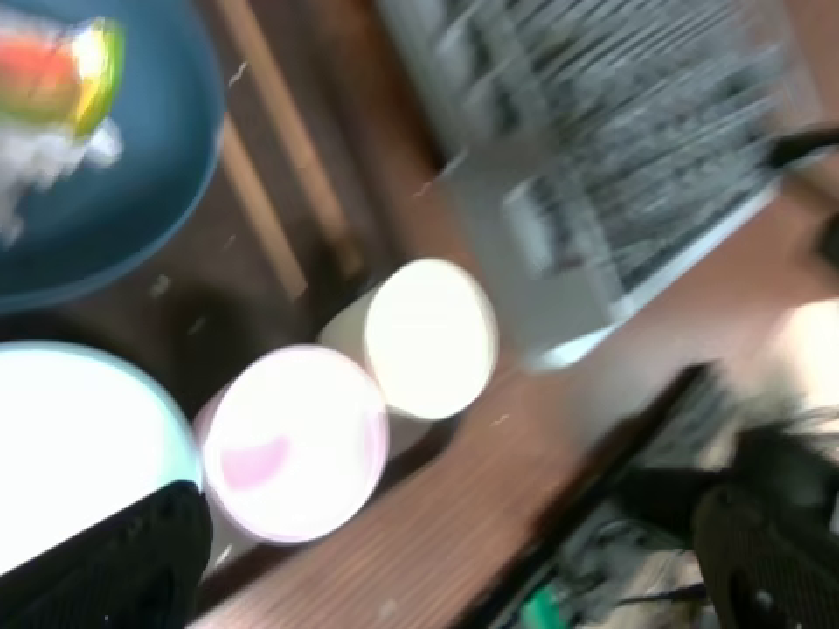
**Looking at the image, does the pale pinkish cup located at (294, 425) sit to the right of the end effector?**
no

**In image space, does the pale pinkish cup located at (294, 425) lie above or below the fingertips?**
above

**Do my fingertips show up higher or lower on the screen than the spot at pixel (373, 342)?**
lower

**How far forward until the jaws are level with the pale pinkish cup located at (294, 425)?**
12.8 centimetres

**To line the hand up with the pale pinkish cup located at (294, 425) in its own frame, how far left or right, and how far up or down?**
6.7 centimetres left; 7.8 centimetres down

